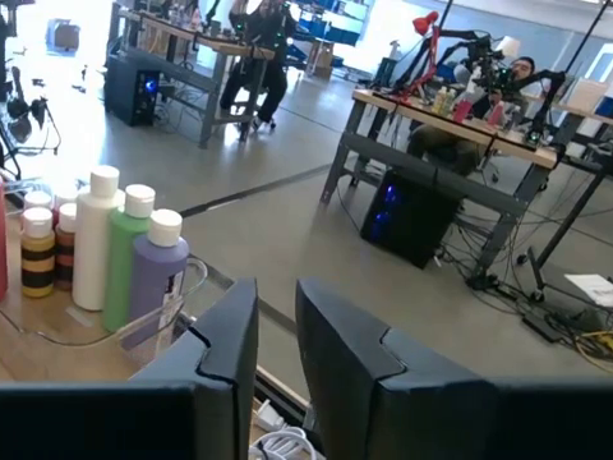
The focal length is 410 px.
[request] If every pixel's y were replaced by height minus y, which side would the white-capped bottle at (x=101, y=198) land on, right or left?
Options: left | right
[reply] left
[request] Pulling the tall teal bottle at (x=129, y=221) toward the side edge of the photo it's closest to: left or right?
Options: right | left
[reply] left
[request] Scanning sideways across the image, starting from which edge, right or left, would the white-capped bottle at (x=101, y=198) turn up sooner?
Options: right | left
[reply] left
